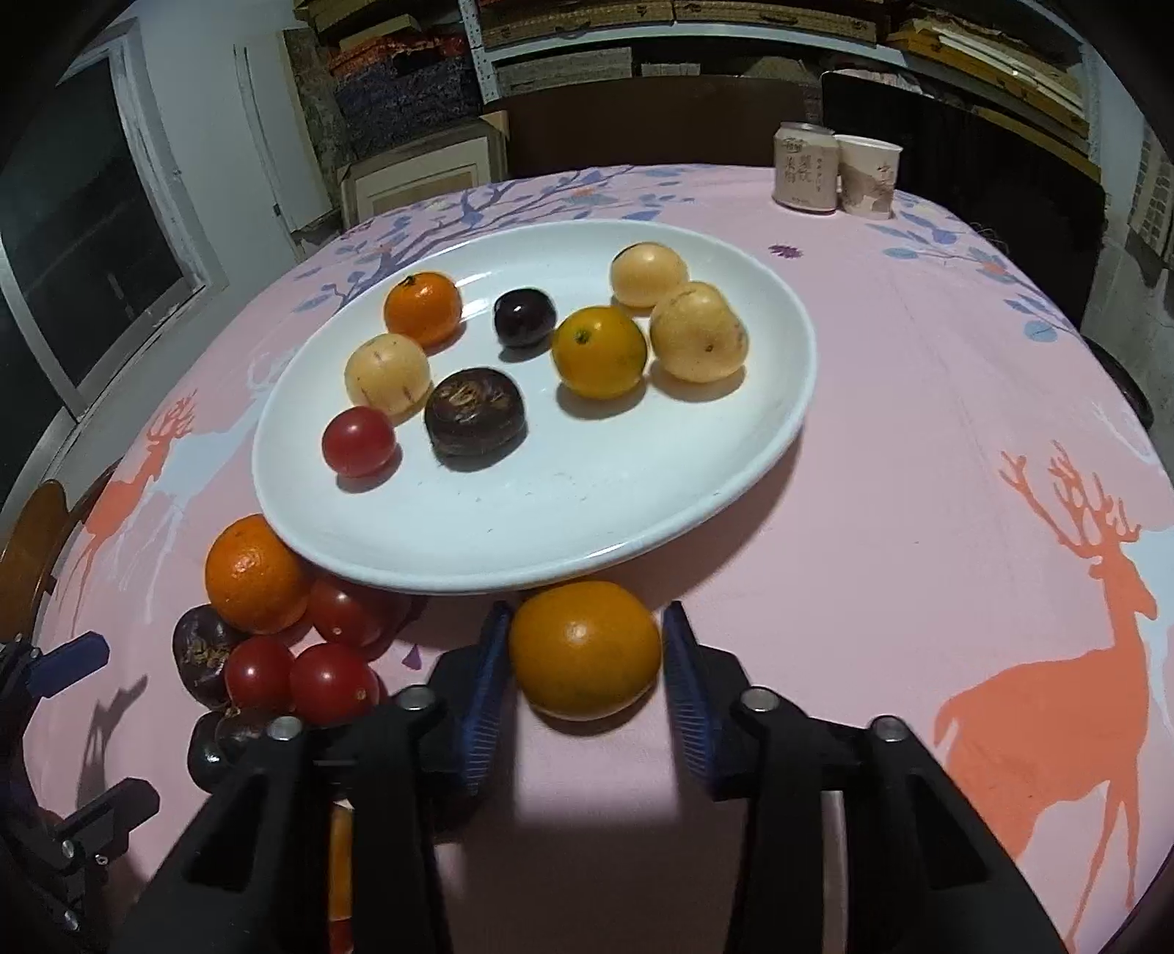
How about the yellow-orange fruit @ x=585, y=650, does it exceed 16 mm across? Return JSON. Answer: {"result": true}
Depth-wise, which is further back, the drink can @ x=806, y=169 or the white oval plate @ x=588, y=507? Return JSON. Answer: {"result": "drink can"}
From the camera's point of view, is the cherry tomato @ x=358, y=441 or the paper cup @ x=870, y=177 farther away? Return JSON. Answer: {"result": "paper cup"}
